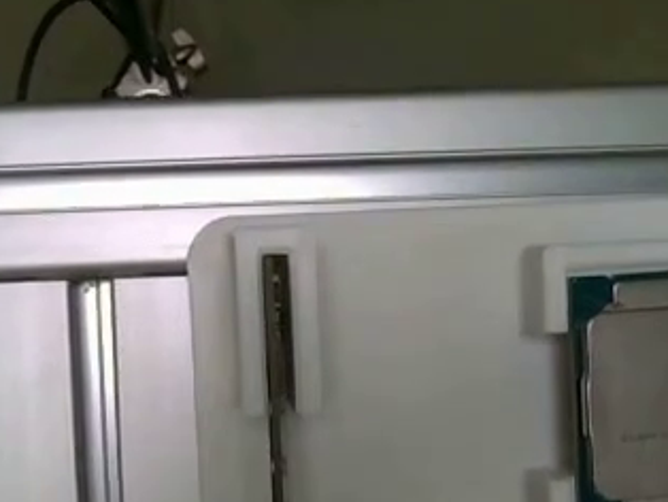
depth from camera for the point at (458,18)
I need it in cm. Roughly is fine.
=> 108 centimeters
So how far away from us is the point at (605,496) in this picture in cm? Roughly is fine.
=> 17 centimeters
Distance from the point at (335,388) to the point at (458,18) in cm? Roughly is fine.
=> 97 centimeters
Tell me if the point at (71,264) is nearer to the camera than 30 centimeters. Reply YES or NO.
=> YES
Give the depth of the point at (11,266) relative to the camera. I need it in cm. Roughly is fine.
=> 17 centimeters
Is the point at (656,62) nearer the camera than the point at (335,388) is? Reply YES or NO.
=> NO
